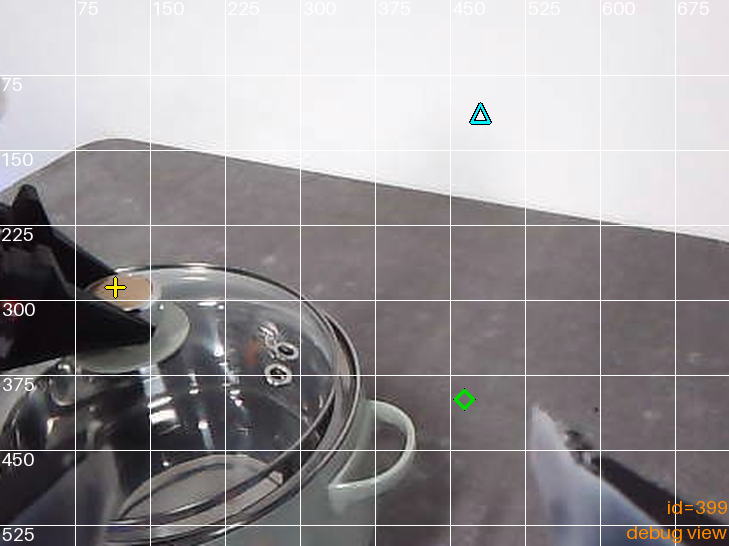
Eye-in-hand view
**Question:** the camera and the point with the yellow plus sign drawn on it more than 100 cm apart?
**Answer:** No

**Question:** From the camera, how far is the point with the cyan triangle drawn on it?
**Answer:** 85.9 cm

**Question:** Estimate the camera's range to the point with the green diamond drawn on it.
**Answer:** 64.7 cm

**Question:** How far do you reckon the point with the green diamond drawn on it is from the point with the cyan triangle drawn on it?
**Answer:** 34.9 cm

